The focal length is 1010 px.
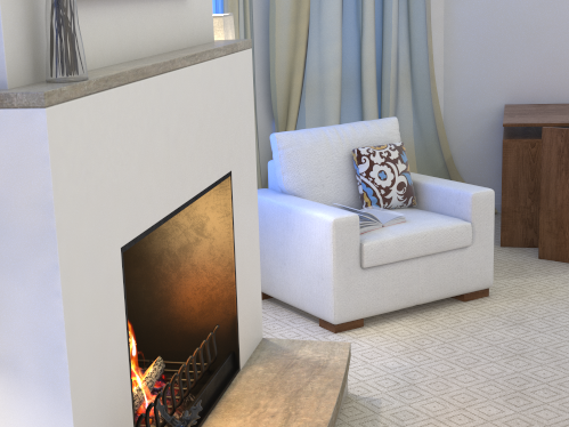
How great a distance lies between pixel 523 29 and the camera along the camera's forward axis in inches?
216

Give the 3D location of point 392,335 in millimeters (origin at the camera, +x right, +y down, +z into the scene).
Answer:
(402, 454, 3804)

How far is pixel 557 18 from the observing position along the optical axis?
5434 mm

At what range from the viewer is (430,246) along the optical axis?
3.97 m

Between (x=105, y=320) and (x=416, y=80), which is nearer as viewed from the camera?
(x=105, y=320)

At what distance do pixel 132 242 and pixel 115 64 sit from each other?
0.43 metres

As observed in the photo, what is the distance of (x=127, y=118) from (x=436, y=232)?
2.12m

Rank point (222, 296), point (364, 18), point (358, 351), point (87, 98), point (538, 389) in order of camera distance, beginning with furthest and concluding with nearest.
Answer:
1. point (364, 18)
2. point (358, 351)
3. point (538, 389)
4. point (222, 296)
5. point (87, 98)

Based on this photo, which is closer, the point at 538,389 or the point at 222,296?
the point at 222,296

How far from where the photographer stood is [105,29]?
7.30ft

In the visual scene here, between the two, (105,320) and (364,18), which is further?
(364,18)

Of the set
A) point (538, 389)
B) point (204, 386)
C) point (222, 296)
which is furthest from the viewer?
point (538, 389)

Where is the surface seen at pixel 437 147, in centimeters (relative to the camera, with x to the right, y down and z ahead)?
(82, -35, 552)

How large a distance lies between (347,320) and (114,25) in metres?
1.87

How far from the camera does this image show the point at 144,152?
2192mm

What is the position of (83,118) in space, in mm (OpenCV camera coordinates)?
(-376, -178, 1871)

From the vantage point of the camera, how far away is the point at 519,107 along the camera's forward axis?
540 cm

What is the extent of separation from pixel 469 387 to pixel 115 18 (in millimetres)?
1731

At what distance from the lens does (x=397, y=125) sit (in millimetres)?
4445

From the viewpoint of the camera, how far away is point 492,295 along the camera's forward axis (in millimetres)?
4250

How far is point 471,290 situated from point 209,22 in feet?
5.75

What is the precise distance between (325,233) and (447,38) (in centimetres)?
220

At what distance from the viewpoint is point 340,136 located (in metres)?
4.25
